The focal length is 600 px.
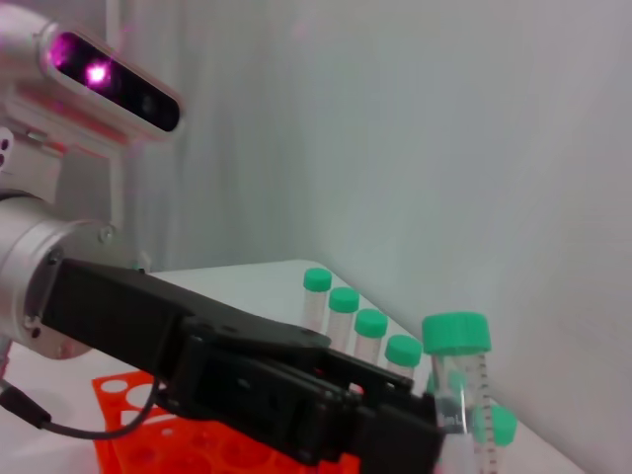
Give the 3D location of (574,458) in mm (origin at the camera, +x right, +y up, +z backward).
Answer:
(198, -173, -475)

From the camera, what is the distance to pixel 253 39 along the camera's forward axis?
0.862 metres

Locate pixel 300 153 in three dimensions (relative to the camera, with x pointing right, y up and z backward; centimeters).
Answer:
(-2.9, 11.2, -78.4)

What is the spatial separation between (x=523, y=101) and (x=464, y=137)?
0.069 meters

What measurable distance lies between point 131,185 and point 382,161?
3.189 feet

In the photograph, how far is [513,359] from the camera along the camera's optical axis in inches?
20.47

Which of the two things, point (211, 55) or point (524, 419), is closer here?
point (524, 419)

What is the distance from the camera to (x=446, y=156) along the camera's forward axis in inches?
22.19

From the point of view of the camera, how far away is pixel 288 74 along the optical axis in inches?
31.12

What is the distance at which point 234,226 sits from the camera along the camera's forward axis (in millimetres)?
978

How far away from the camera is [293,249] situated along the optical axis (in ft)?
2.708

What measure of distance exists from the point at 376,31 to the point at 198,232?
595 millimetres

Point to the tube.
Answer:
(461,385)

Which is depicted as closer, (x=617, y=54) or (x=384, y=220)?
(x=617, y=54)

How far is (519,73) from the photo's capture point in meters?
0.488

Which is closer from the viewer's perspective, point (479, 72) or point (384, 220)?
point (479, 72)

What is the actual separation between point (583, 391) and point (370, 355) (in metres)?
0.186

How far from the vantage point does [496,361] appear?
536 mm
